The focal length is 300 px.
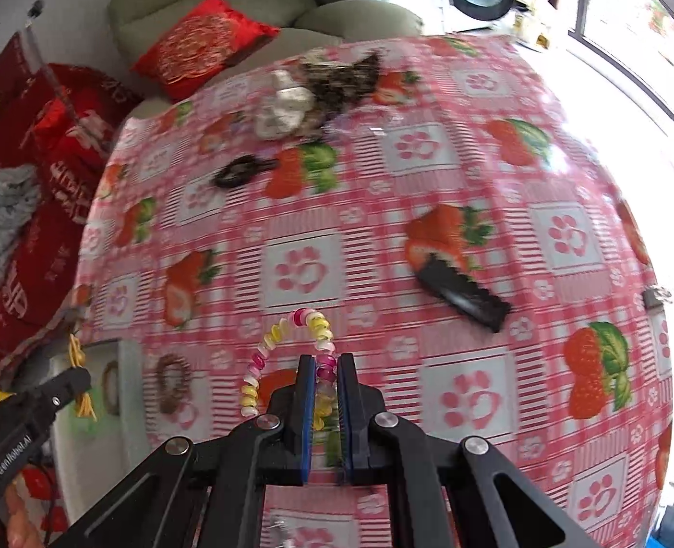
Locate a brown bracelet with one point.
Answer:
(172, 382)

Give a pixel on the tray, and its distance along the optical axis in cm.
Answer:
[126,394], 22.0 cm

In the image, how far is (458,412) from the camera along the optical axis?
7.30 inches

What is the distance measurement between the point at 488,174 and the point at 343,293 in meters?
0.183

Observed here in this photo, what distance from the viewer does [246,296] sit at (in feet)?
0.856

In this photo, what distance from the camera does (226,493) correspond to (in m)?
0.045

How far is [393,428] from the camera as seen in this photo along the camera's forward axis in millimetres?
69

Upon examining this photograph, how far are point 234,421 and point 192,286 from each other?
143 millimetres

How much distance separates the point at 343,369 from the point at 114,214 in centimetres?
48.0

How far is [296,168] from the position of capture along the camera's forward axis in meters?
0.307

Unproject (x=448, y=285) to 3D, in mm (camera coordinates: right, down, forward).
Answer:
(85, 8, 215)

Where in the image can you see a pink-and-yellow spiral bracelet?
[278,347]

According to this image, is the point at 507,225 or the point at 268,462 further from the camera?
the point at 507,225

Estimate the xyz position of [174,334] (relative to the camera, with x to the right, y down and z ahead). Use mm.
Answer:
(-166, 60, 265)

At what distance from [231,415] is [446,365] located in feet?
0.596

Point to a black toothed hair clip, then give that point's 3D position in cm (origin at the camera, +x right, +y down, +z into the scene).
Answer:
(463, 290), at (9.8, 1.2, 21.2)

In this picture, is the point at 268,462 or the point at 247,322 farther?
the point at 247,322

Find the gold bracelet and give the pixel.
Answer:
(85, 405)

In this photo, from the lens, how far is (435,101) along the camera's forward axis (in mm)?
304

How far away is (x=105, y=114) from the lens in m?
0.865

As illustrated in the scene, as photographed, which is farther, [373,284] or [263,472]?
[373,284]

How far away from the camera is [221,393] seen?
231 mm
